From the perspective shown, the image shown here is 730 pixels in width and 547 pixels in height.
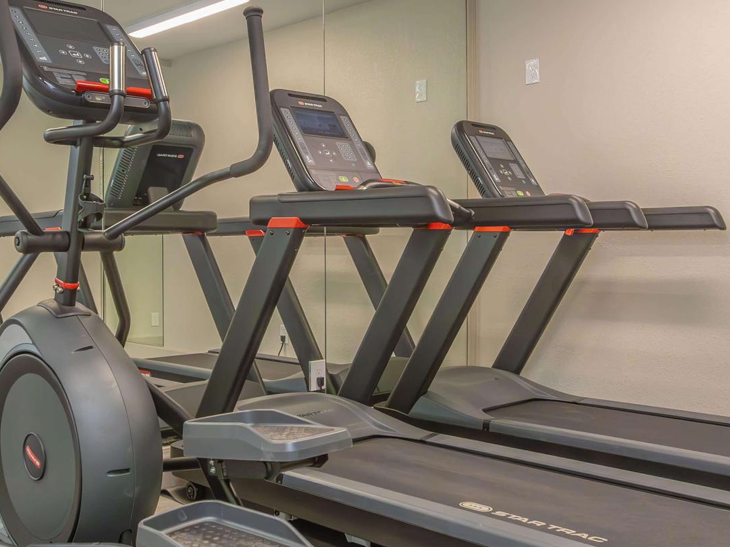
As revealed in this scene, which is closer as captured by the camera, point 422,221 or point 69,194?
point 69,194

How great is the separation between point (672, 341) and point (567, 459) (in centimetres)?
138

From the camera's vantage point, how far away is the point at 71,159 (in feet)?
7.14

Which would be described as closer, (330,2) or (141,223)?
(141,223)

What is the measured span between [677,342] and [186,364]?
7.96 ft

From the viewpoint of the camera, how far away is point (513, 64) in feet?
16.3

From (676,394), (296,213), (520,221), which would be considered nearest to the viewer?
(296,213)

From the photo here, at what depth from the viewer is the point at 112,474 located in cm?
203

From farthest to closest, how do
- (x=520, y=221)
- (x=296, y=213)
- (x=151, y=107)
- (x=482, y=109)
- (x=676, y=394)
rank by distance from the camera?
(x=482, y=109)
(x=676, y=394)
(x=520, y=221)
(x=296, y=213)
(x=151, y=107)

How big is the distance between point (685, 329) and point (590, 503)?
2.05 meters

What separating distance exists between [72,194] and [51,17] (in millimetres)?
468

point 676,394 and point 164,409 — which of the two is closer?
point 164,409

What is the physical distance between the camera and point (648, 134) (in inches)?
173

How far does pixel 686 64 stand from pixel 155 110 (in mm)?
3062

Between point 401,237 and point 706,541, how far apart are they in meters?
2.87

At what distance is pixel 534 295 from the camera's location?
4.09 metres

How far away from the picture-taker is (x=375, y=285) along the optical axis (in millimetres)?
4217

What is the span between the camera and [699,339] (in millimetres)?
4166

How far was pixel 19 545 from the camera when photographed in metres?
2.27

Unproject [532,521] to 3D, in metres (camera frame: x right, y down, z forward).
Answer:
(0.45, 0.68, 2.25)

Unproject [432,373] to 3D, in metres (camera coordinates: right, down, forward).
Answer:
(0.29, 0.45, 3.69)

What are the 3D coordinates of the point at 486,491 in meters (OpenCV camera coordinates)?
(0.36, 0.67, 2.51)

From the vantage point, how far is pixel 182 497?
3265 millimetres
